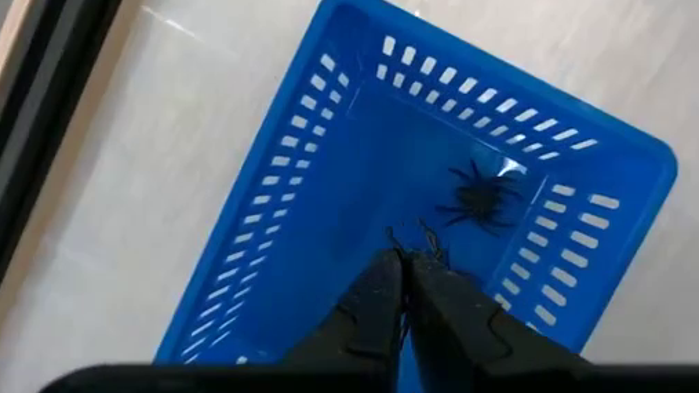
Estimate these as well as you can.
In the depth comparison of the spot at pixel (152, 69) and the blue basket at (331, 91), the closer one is the blue basket at (331, 91).
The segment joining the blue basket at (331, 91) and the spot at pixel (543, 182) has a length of 0.091 m.
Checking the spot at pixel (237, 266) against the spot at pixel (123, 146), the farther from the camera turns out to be the spot at pixel (123, 146).
